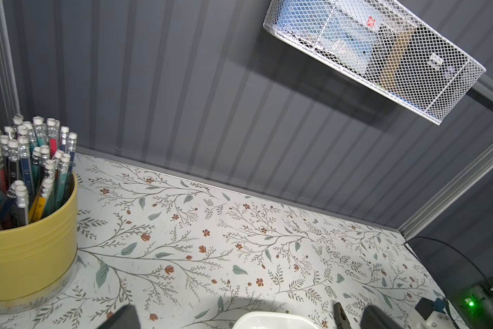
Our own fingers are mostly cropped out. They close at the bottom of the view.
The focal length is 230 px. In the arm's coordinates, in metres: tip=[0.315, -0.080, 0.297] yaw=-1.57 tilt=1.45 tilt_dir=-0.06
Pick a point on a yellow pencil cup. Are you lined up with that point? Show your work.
Yellow pencil cup: pixel (9, 269)
Going straight down, the gripper lands: below the picture
Offset right in the picture ≈ -0.174 m
Offset up in the picture ≈ 0.094 m
Picture right, in the arm's axes = (cos(yaw), sin(yaw)) = (cos(-1.57), sin(-1.57)) = (0.001, -1.000)
Picture up, in the arm's axes = (-sin(yaw), cos(yaw)) = (1.000, 0.001)
Move = offset right × picture right + offset up × picture up = -0.174 × (0.001, -1.000) + 0.094 × (1.000, 0.001) = (0.094, 0.174) m
Goal = tip + move = (0.315, -0.080) + (0.094, 0.174) = (0.409, 0.094) m
Distance to move = √(0.094² + 0.174²) = 0.198 m
Lined up (within 0.02 m)? 0.198 ≥ 0.02, so no
